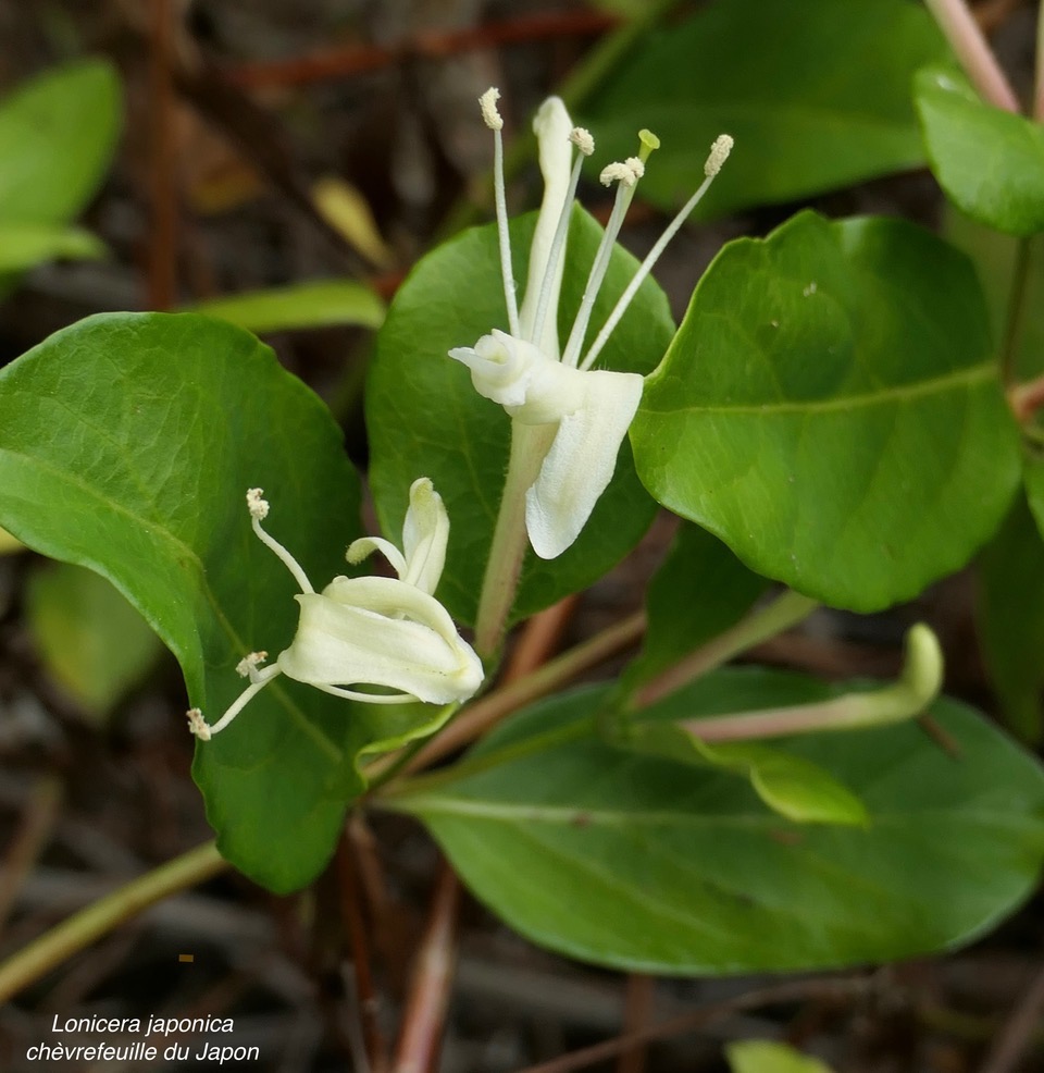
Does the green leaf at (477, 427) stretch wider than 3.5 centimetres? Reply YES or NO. NO
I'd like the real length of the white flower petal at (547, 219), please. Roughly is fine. roughly 2 centimetres
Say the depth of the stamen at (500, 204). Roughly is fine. roughly 13 centimetres
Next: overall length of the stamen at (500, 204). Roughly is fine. roughly 2 centimetres
